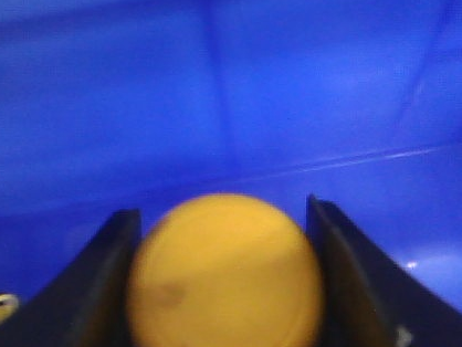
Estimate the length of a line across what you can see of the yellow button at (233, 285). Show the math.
Real span ≈ 3.5 cm
Edges: (128, 285), (321, 285)
Apparent span = 321 - 128 = 193 px
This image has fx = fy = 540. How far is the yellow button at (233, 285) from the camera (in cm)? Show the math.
Distance = focal length · real span / apparent span = 540 · 3.5 / 193 = 9.8 cm
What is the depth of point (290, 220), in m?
0.109
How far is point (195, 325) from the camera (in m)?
0.096
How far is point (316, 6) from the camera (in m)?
0.145
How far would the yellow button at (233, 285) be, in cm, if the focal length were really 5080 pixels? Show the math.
Distance = focal length · real span / apparent span = 5080 · 3.5 / 193 = 92.1 cm
